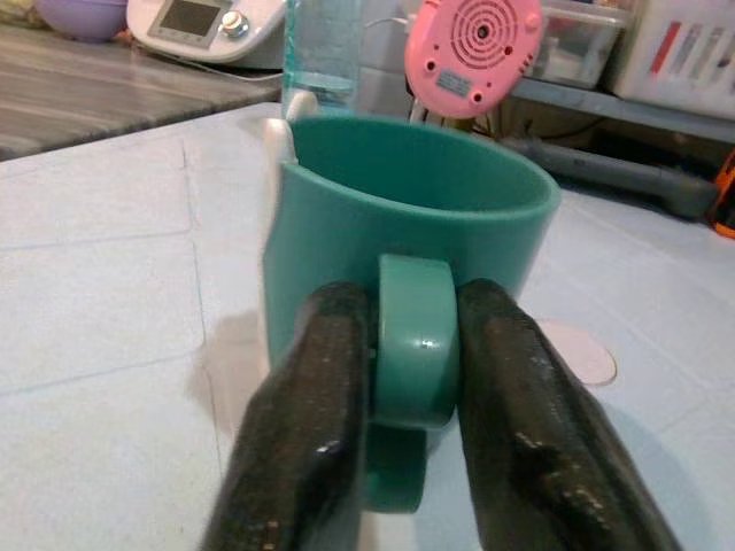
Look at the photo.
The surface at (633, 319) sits 25.9 cm from the camera.
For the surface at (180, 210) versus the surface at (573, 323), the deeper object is the surface at (180, 210).
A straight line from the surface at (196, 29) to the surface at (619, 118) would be 58.0 cm long.
